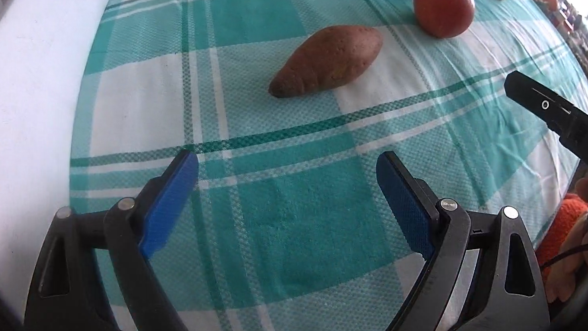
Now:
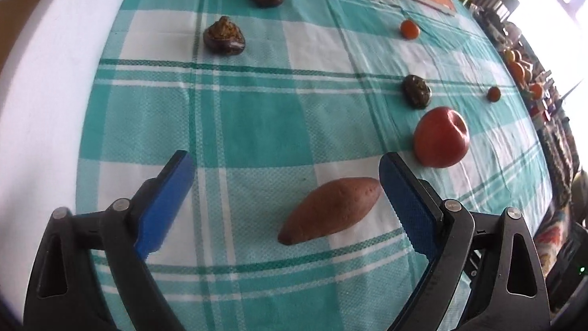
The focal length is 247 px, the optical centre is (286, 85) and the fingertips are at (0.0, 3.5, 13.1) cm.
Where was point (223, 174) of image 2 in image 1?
[213, 52]
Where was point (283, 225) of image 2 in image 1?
[274, 77]
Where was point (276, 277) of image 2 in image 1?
[279, 151]
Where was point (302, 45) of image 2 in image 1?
out of view
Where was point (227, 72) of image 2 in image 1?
out of view
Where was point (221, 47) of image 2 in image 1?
out of view
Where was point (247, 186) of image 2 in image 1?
[239, 59]
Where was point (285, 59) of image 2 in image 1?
out of view
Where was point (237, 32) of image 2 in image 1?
out of view
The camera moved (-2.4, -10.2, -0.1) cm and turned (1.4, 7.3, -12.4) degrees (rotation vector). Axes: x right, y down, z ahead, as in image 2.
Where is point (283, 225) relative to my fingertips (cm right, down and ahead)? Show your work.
Same point in image 1: (274, 77)
Lens distortion: too large to triangulate
Depth ≈ 15.1 cm
Right of the camera ≈ -0.2 cm
Down from the camera ≈ 9.6 cm
Offset = (right, down, depth) - fingertips = (-0.2, 9.6, 15.1) - (0.0, 3.5, 13.1) = (-0.2, 6.1, 2.0) cm
Would the fingertips close on that exact spot? no
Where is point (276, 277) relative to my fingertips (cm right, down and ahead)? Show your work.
Same point in image 1: (279, 151)
Lens distortion: too large to triangulate
Depth ≈ 14.0 cm
Right of the camera ≈ -0.7 cm
Down from the camera ≈ 14.0 cm
Offset = (right, down, depth) - fingertips = (-0.7, 14.0, 14.0) - (0.0, 3.5, 13.1) = (-0.7, 10.5, 0.9) cm
Would the fingertips close on that exact spot? no
